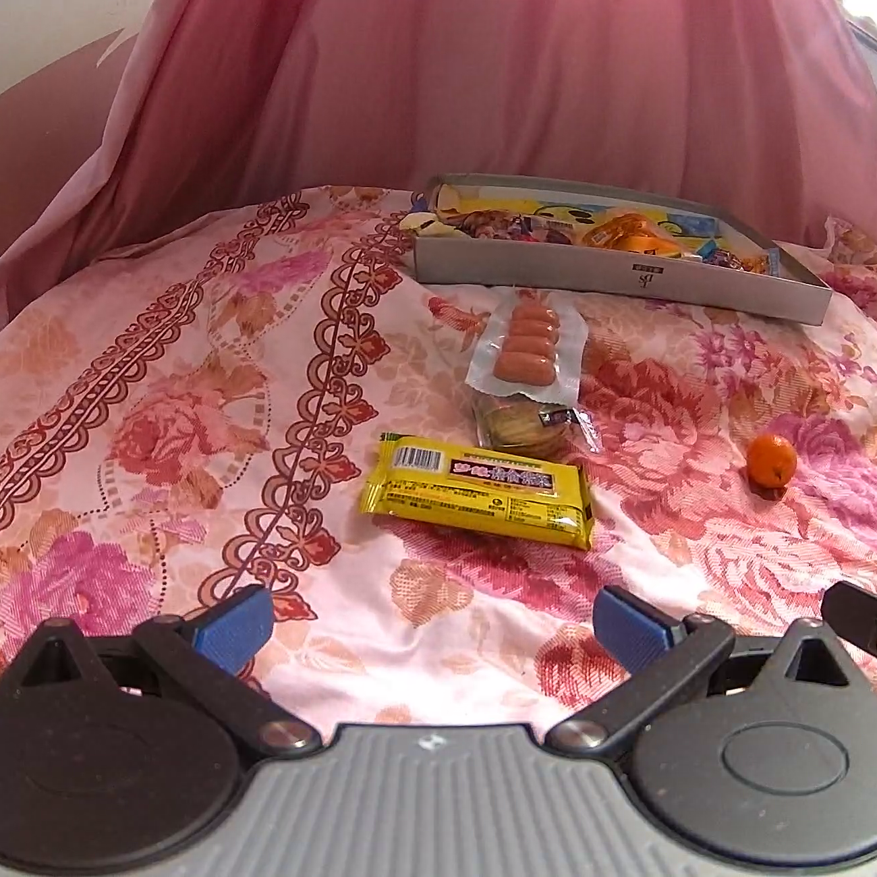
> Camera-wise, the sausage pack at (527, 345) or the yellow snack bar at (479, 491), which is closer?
the yellow snack bar
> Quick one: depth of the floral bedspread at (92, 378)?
about 29.1 cm
